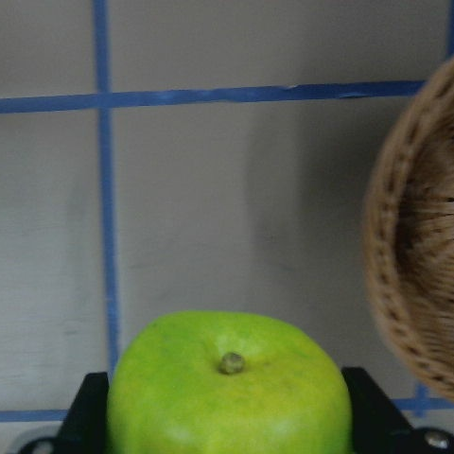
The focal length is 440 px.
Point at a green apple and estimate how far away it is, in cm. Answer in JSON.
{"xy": [210, 382], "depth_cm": 12.5}
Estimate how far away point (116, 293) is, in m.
0.32
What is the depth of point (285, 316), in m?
0.33
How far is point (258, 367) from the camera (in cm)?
13.3
